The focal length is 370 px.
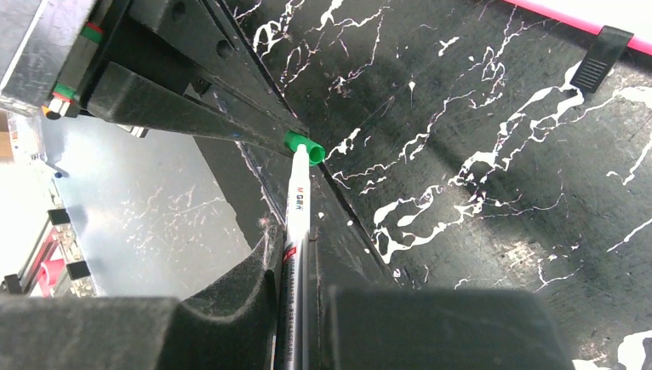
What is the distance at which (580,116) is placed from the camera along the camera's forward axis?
8.46 inches

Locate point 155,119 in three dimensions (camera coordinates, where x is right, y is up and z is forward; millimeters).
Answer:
(-74, 28, 157)

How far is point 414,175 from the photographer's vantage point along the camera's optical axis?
0.900ft

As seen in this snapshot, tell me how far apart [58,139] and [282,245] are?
707 mm

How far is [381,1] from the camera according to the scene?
279 millimetres

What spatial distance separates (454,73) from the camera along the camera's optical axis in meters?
0.25

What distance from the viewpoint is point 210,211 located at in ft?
1.35

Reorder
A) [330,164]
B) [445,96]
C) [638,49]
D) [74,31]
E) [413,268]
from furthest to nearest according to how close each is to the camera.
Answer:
[330,164] → [413,268] → [445,96] → [638,49] → [74,31]

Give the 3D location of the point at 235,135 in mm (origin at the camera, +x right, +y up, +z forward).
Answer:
(-49, 26, 196)

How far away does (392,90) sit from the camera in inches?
10.97

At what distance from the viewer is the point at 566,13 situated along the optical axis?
19.3cm

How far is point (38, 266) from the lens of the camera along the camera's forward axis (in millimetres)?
707

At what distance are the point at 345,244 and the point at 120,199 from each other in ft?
1.26

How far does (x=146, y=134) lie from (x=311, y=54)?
0.27 m

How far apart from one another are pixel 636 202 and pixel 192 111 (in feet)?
0.78

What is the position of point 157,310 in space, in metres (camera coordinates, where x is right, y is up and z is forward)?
(-0.015, -0.011, 0.033)

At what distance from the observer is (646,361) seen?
0.677 feet

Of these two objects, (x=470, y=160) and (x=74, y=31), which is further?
(x=470, y=160)

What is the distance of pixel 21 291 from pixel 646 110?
1023 mm

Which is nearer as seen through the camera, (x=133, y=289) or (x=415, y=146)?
(x=415, y=146)

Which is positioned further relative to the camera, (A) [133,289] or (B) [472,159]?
(A) [133,289]

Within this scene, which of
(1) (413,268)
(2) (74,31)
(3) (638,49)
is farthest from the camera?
(1) (413,268)

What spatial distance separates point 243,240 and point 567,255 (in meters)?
0.28
